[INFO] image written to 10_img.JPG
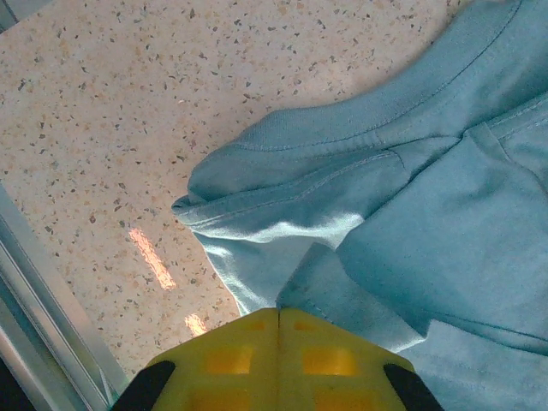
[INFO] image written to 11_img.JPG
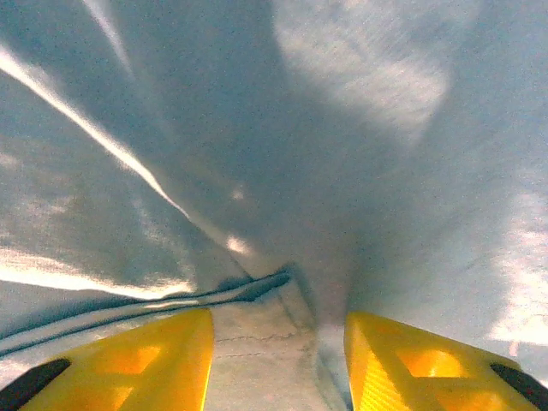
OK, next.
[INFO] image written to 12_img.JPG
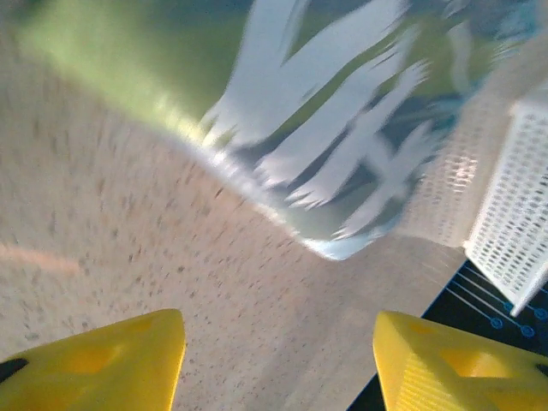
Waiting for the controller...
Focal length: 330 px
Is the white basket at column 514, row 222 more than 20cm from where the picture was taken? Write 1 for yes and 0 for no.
1

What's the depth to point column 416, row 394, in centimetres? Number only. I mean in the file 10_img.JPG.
5.5

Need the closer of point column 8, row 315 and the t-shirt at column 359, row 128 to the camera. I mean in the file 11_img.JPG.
t-shirt at column 359, row 128

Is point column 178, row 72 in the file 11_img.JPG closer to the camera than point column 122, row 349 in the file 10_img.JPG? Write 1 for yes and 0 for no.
1

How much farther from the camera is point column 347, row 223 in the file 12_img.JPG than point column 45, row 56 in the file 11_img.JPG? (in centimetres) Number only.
12.5

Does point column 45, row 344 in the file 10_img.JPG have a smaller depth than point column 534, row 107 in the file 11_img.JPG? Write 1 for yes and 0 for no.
0

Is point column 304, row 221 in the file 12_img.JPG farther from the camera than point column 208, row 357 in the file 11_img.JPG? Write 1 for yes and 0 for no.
1

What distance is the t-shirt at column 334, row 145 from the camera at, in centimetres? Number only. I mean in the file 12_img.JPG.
15.4

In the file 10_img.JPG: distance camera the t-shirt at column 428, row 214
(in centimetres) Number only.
15.2

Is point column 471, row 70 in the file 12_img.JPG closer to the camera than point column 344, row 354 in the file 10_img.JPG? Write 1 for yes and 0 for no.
0

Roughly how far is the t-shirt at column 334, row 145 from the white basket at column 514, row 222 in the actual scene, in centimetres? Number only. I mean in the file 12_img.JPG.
38.5

